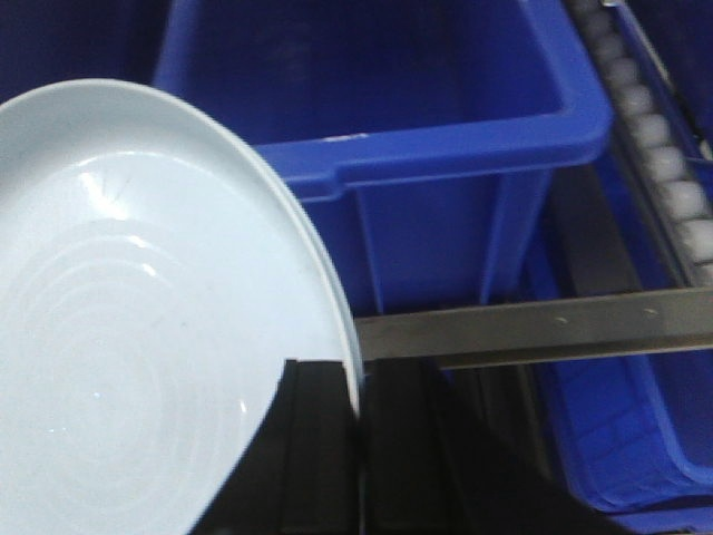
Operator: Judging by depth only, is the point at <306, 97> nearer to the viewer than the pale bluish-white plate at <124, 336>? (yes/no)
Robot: No
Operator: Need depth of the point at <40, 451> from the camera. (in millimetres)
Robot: The point at <40, 451> sits about 153 millimetres away.
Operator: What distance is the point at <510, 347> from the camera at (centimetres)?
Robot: Depth: 38.6 centimetres.
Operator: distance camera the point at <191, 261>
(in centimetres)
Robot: The point at <191, 261> sits about 14.1 centimetres away.
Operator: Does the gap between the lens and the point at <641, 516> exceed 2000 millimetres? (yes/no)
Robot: No
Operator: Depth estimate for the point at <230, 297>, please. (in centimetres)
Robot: Depth: 13.6 centimetres.
